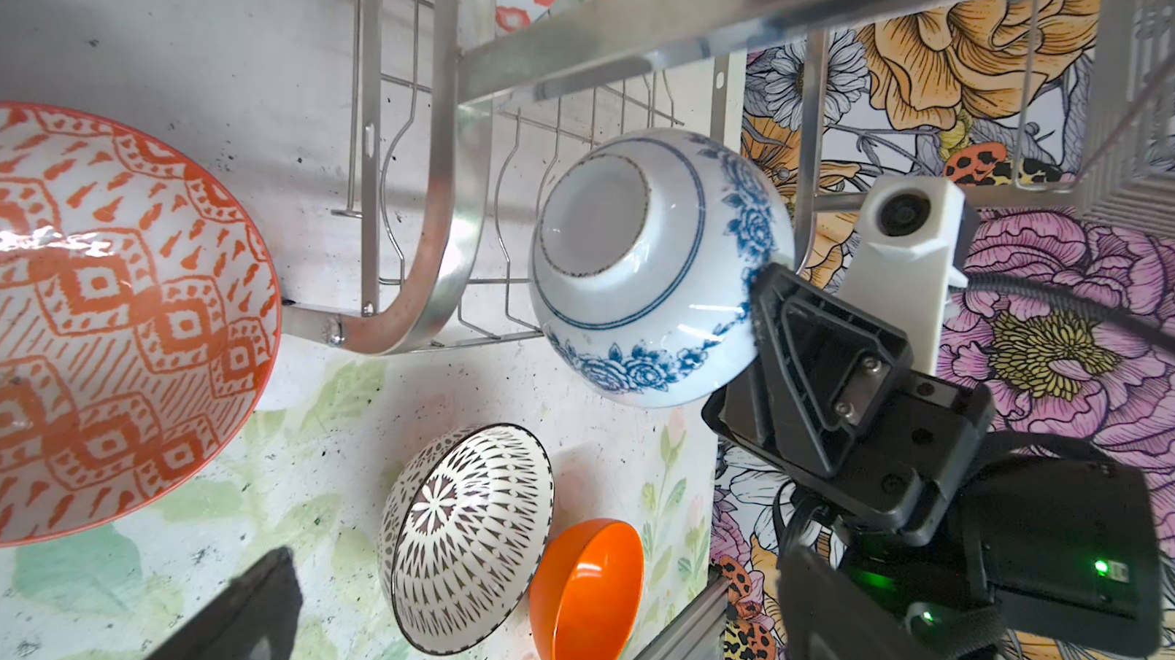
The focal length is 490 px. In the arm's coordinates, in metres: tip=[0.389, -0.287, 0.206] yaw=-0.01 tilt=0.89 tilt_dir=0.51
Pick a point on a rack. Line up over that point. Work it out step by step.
Rack: at (698, 6)
Where the gripper would land: (225, 398)
Offset right in the picture ≈ 0.014 m
Offset up in the picture ≈ 0.096 m
Picture right, in the arm's axes = (cos(yaw), sin(yaw)) = (cos(-0.01), sin(-0.01)) = (1.000, -0.010)
Picture up, in the arm's axes = (-sin(yaw), cos(yaw)) = (0.010, 1.000)
Move = offset right * picture right + offset up * picture up = 0.014 * (1.000, -0.010) + 0.096 * (0.010, 1.000) = (0.015, 0.096) m
New position = tip + move = (0.389, -0.287) + (0.015, 0.096) = (0.404, -0.191) m
Length of the move = sqrt(0.015^2 + 0.096^2) = 0.097 m
Lined up before the move (within 0.02 m)? 0.097 >= 0.02, so no
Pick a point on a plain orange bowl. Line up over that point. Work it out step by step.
Plain orange bowl: at (590, 632)
Where the gripper would land: (225, 398)
Offset right in the picture ≈ 0.230 m
Offset up in the picture ≈ -0.213 m
Picture right, in the arm's axes = (cos(yaw), sin(yaw)) = (cos(-0.01), sin(-0.01)) = (1.000, -0.010)
Picture up, in the arm's axes = (-sin(yaw), cos(yaw)) = (0.010, 1.000)
Move = offset right * picture right + offset up * picture up = 0.230 * (1.000, -0.010) + (-0.213) * (0.010, 1.000) = (0.228, -0.215) m
New position = tip + move = (0.389, -0.287) + (0.228, -0.215) = (0.617, -0.502) m
Length of the move = sqrt(0.228^2 + (-0.215)^2) = 0.313 m
Lined up before the move (within 0.02 m)? 0.313 >= 0.02, so no
